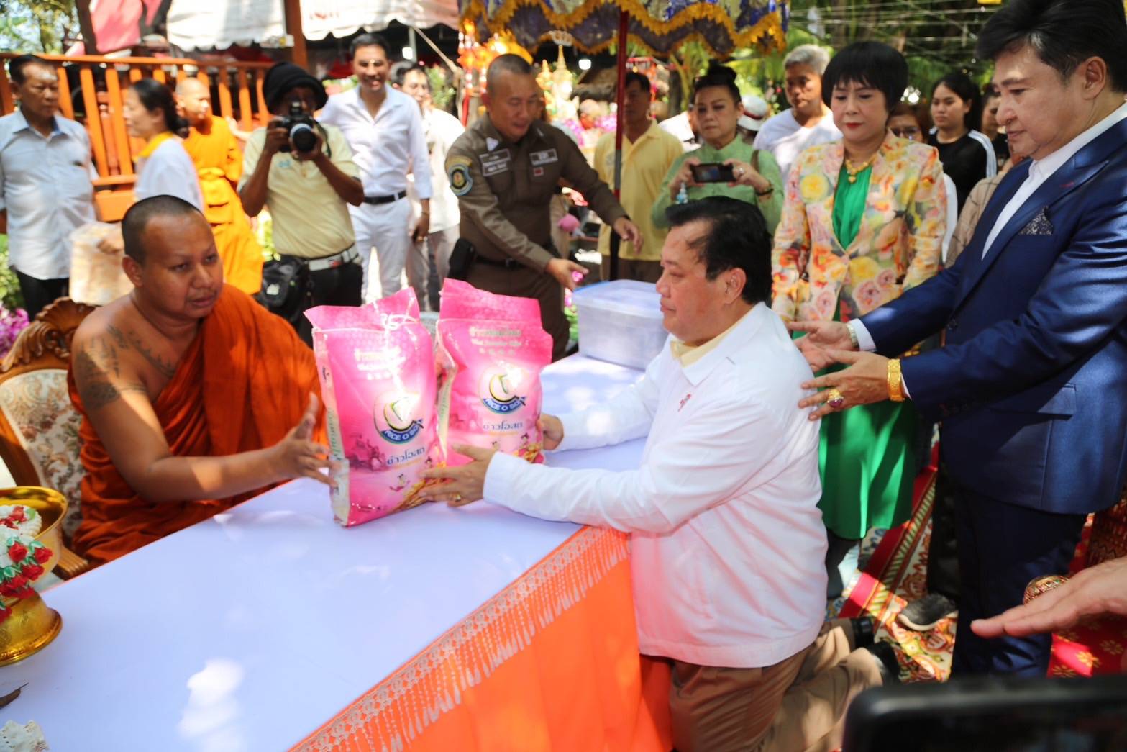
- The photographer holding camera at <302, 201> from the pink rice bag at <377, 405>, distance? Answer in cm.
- 224.1 cm
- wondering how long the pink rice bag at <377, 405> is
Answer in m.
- 0.375 m
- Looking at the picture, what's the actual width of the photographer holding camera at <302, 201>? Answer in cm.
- 45.7 cm
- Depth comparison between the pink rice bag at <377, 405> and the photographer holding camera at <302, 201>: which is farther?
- The photographer holding camera
